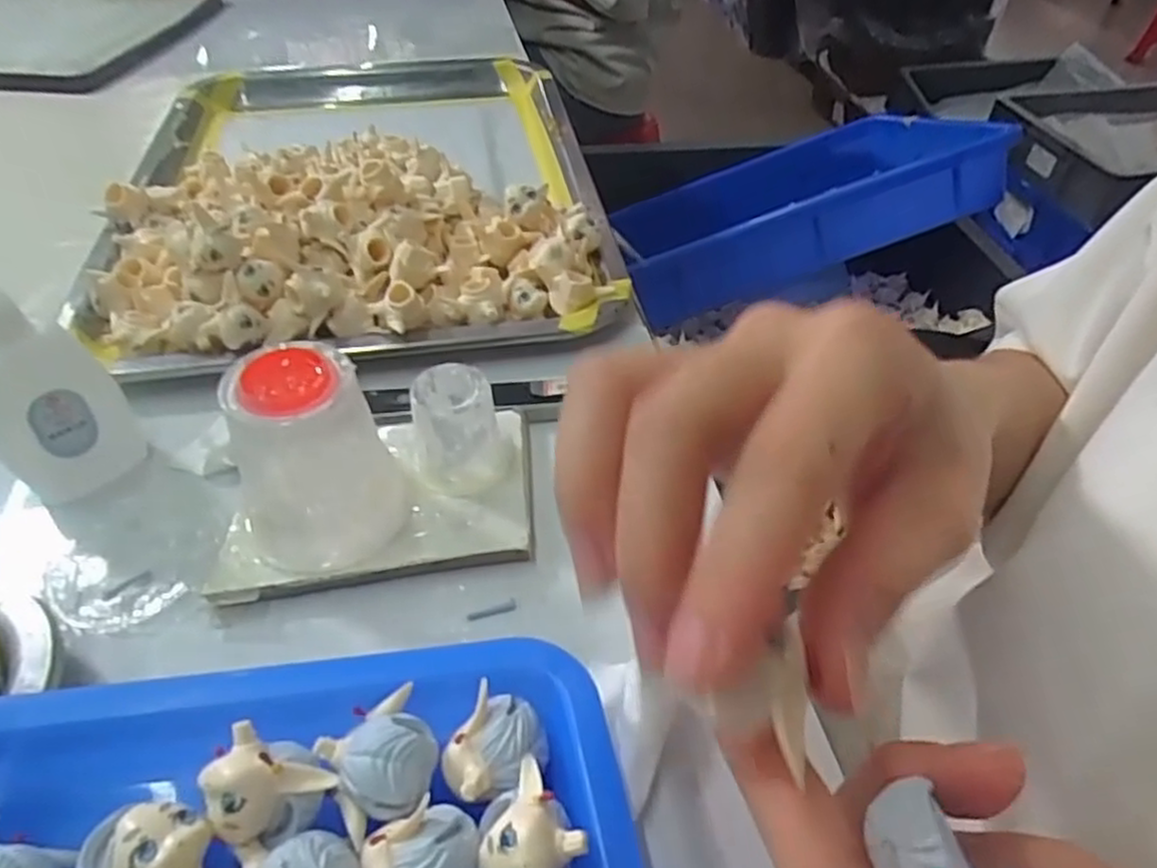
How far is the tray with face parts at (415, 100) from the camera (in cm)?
44.3
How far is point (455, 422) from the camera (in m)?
0.258
